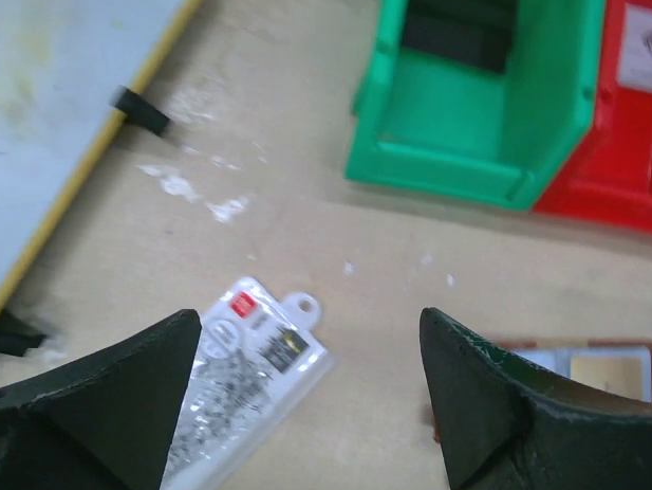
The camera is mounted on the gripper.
Camera-to-spot at [114, 122] range? Answer in a sentence.
Answer: The depth is 239 mm.
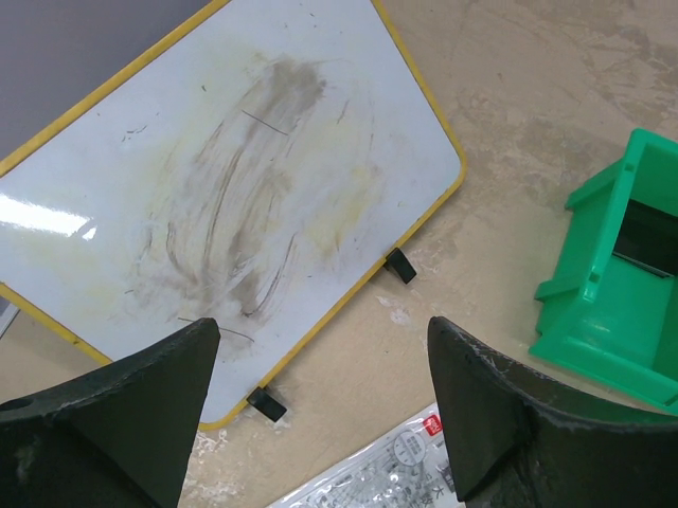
Camera-to-spot at [236, 176] range? Answer in a sentence.
Answer: The depth is 268 mm.
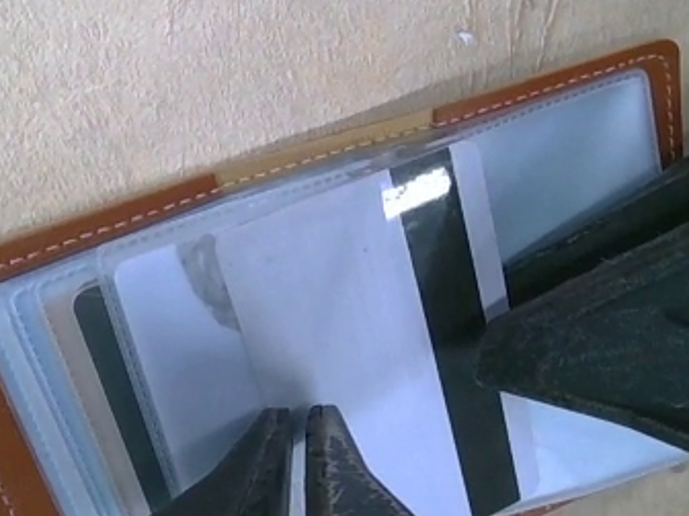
Camera-to-spot at [497, 15] range? Answer in a sentence.
Answer: The depth is 160 mm.
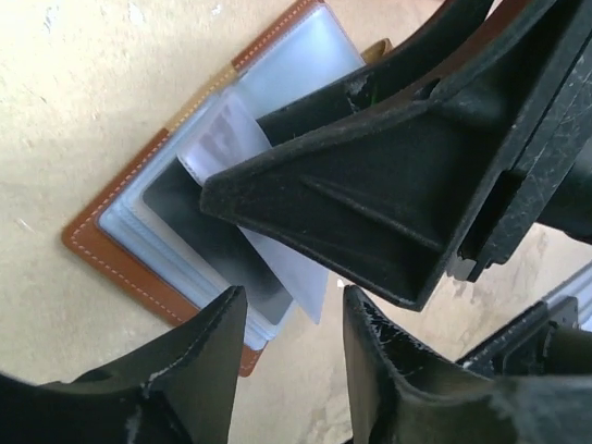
Camera-to-spot at [263, 85] range? Answer in a sentence.
Answer: The depth is 203 mm.
